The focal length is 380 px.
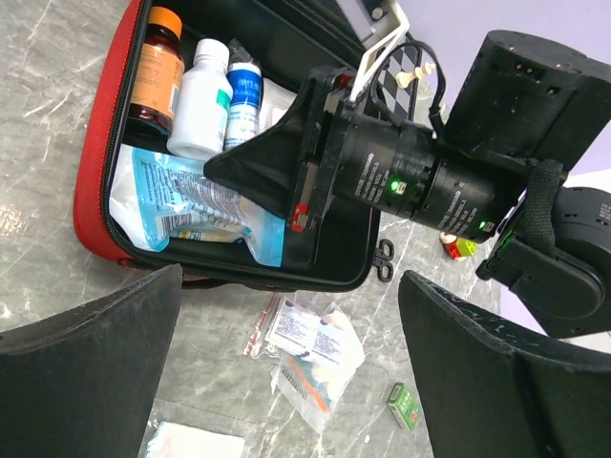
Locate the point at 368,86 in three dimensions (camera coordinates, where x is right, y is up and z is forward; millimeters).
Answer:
(39, 89, 229)

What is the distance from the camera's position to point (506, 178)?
8.65 inches

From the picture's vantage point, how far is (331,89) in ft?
0.709

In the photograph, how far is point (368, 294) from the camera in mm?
512

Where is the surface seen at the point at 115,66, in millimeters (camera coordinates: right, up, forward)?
(-130, 114, 255)

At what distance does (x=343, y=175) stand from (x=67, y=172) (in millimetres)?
210

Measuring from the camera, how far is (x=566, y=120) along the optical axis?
7.16 inches

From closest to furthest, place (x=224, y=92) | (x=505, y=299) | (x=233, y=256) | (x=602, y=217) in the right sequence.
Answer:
(x=602, y=217)
(x=224, y=92)
(x=233, y=256)
(x=505, y=299)

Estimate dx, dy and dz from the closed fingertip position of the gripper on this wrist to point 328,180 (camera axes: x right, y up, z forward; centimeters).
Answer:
(2.1, 4.9, 7.9)

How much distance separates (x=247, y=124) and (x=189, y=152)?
0.065 metres

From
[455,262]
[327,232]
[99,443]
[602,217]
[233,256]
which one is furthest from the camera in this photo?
[455,262]

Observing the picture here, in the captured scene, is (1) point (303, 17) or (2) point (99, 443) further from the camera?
(1) point (303, 17)

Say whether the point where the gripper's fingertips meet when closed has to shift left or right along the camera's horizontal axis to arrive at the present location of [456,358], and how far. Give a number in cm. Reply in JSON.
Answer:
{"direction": "right", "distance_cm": 4.4}

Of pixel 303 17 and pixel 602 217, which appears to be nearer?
pixel 602 217

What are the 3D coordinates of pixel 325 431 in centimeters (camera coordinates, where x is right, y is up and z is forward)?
(2.4, -23.1, 42.7)

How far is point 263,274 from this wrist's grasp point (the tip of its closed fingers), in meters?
0.144

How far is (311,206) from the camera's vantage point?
239 millimetres

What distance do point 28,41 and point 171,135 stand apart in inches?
4.69

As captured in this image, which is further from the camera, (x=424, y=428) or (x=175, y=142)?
(x=424, y=428)

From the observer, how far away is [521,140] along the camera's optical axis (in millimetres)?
192

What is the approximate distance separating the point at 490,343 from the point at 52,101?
32.9 cm

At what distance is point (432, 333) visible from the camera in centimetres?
10.9

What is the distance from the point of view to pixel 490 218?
224 mm

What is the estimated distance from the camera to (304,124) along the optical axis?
23.8cm

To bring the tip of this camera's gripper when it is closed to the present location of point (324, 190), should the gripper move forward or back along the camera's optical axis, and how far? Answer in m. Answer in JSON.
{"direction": "forward", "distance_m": 0.083}

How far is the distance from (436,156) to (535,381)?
7.21 inches
